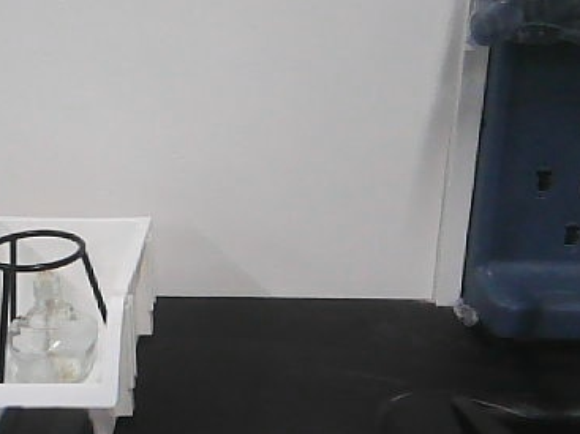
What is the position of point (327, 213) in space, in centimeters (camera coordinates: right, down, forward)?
(3.9, -0.3, 81.8)

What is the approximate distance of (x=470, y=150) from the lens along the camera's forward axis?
785 mm

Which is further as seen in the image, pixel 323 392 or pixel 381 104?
pixel 381 104

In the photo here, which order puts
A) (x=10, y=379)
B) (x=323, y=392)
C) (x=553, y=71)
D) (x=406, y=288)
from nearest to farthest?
(x=10, y=379) → (x=323, y=392) → (x=553, y=71) → (x=406, y=288)

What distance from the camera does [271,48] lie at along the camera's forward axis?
755 mm

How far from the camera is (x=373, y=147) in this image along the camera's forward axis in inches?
31.23

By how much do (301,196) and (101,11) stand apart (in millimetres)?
266

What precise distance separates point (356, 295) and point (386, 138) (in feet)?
0.579

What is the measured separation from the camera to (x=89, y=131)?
2.548ft

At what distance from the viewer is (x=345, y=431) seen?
2.032 feet

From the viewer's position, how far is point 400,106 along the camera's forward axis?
78.0 centimetres

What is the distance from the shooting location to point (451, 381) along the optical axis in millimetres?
695

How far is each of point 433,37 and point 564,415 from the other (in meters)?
0.360

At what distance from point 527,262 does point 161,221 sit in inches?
14.68

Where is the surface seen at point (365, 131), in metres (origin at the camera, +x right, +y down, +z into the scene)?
(0.075, -0.084, 0.788)

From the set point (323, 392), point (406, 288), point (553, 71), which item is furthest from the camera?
point (406, 288)

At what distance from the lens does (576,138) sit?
76.6 cm

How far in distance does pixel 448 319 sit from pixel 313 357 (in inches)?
6.31

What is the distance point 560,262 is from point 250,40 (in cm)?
37.8

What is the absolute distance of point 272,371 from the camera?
700mm

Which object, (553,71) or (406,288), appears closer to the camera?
(553,71)

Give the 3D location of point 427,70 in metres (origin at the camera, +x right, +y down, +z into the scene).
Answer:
(0.130, -0.140, 0.769)

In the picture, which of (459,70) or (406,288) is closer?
(459,70)
